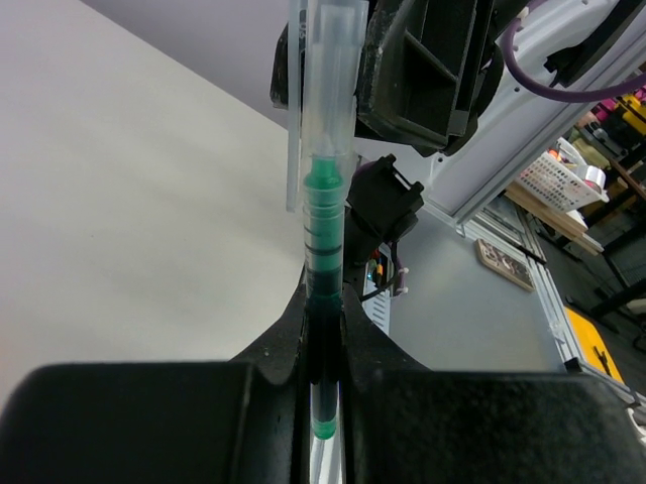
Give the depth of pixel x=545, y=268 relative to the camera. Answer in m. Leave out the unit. 0.943
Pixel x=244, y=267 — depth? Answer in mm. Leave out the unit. 449
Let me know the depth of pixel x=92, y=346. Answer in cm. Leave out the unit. 31.2
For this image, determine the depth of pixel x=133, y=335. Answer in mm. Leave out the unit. 335
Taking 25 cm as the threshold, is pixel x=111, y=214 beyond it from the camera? Yes
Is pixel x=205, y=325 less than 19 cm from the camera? No
